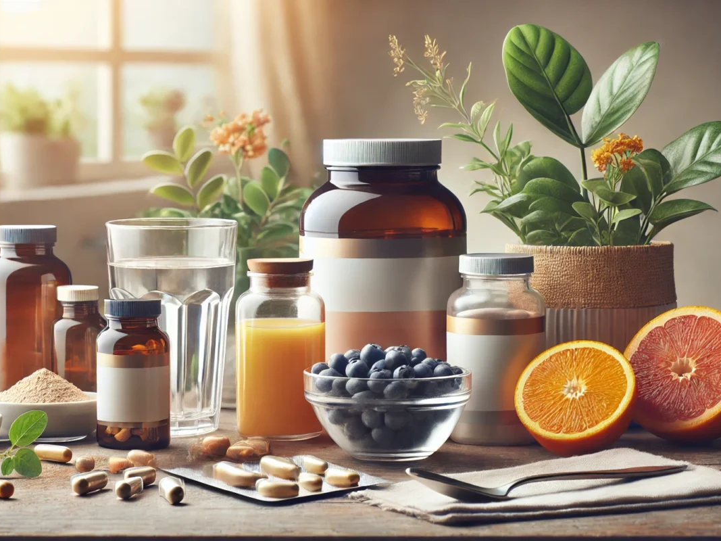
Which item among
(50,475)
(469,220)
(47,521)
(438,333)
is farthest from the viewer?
(469,220)

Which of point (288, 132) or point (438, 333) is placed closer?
point (438, 333)

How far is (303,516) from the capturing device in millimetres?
752

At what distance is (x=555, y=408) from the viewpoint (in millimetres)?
971

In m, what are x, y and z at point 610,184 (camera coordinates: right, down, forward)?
(0.27, -0.09, 1.05)

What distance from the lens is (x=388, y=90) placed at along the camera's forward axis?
2.80 metres

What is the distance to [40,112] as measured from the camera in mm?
2525

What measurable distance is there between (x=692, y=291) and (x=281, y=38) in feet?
4.47

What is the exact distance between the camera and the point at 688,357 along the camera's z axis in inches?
40.3

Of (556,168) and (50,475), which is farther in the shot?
(556,168)

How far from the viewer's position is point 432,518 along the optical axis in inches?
29.3

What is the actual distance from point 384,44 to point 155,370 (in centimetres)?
200

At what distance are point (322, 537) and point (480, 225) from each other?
78.3 inches

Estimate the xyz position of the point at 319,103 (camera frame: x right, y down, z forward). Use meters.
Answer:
(-0.12, -0.48, 2.77)

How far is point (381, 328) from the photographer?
1039mm

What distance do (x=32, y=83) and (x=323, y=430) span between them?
1.89 metres

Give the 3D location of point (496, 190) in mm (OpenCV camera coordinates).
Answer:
(161, -95, 1154)

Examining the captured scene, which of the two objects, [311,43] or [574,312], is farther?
[311,43]

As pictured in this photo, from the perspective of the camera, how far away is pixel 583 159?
3.57ft

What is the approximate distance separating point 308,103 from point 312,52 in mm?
143

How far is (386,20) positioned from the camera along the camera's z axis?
2754mm

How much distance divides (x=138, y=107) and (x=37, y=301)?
5.44 feet

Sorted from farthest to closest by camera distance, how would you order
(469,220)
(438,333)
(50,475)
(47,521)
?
1. (469,220)
2. (438,333)
3. (50,475)
4. (47,521)
